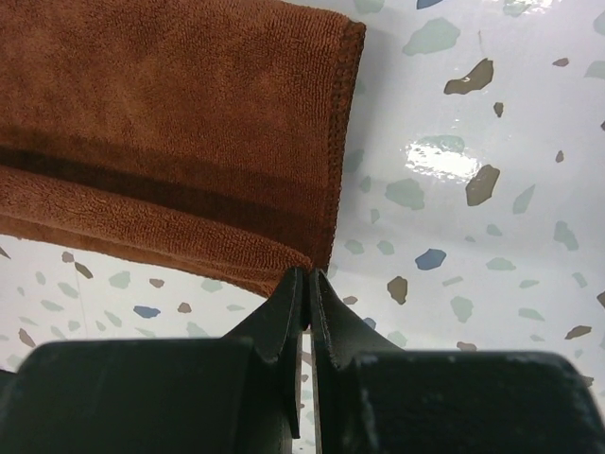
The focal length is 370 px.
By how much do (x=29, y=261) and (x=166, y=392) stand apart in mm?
275

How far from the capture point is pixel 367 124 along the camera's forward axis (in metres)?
0.163

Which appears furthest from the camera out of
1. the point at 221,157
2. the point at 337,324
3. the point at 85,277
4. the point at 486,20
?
the point at 85,277

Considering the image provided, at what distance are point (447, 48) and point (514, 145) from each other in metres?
0.050

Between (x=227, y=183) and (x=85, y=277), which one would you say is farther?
(x=85, y=277)

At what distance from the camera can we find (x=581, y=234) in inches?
6.78

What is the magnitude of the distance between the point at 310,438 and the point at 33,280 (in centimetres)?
23.3

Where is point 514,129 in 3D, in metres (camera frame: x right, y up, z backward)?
(0.085, 0.043, -0.154)

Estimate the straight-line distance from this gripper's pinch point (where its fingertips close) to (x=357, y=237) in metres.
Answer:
0.054

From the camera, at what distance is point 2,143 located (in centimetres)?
18.4

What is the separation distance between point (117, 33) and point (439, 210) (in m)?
0.161

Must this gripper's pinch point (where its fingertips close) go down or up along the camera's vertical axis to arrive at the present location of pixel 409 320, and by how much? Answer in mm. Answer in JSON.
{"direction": "down", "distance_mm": 33}

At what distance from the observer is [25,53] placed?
16.3 centimetres

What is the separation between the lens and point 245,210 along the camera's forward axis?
7.07 inches

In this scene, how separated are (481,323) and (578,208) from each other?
0.079 meters

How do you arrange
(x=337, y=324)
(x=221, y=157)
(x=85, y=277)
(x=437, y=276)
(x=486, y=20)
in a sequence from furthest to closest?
(x=85, y=277) > (x=437, y=276) > (x=221, y=157) > (x=486, y=20) > (x=337, y=324)

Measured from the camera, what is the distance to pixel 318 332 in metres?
0.084

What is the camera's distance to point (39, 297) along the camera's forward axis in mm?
262

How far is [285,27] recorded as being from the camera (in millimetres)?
139

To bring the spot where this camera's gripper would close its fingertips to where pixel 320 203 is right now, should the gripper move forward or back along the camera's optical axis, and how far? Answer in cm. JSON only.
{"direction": "forward", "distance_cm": 2.2}

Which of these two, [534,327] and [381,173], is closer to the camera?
[381,173]

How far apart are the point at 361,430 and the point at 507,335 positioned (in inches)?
8.25

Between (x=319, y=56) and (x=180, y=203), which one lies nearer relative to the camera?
(x=319, y=56)

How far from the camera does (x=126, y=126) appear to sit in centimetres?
17.3

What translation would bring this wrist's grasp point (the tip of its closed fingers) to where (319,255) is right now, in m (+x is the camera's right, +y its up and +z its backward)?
(0.006, 0.007, -0.026)

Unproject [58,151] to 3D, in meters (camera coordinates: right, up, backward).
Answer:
(-0.126, 0.040, -0.184)

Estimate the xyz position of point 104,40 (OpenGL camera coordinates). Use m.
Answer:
(-0.087, 0.081, -0.155)
